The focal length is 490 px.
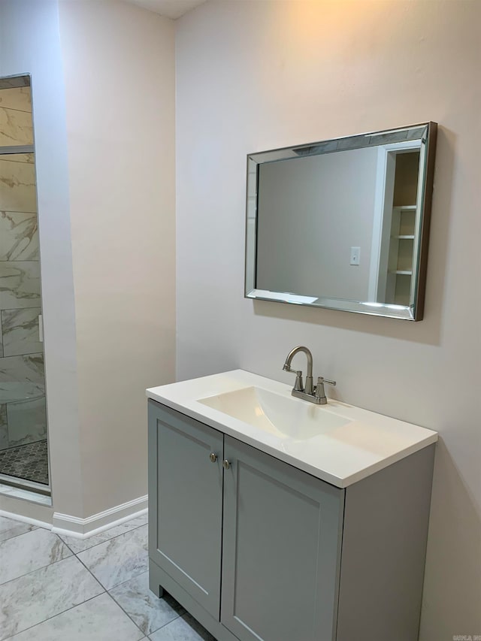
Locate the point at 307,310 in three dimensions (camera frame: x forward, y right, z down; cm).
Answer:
(196, 27, -4)

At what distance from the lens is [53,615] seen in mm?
1921

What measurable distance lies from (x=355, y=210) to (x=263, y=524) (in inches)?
43.2

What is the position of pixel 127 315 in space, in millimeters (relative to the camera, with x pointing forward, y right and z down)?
(2479, -575, -23)

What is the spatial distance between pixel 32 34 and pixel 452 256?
6.64 feet

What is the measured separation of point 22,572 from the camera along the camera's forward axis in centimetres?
216

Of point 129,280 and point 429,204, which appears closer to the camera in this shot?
point 429,204

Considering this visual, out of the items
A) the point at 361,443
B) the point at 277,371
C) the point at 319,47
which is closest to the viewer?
the point at 361,443

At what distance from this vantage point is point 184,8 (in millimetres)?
2305

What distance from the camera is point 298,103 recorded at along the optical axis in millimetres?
1899

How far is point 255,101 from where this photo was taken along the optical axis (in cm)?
208

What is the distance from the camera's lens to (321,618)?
53.0 inches

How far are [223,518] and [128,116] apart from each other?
186cm

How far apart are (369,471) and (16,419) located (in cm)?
250

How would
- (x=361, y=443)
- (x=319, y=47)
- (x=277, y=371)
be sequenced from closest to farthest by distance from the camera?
(x=361, y=443)
(x=319, y=47)
(x=277, y=371)

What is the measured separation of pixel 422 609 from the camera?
1.67m

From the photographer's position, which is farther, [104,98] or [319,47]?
[104,98]

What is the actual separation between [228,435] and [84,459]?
1.14 meters

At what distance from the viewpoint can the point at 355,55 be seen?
1.68 metres

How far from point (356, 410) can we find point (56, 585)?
1.49 m

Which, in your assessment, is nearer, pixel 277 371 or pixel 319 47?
pixel 319 47

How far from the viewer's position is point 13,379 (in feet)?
10.2

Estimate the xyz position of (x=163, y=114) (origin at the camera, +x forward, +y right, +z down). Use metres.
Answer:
(2.47, -0.39, -1.04)
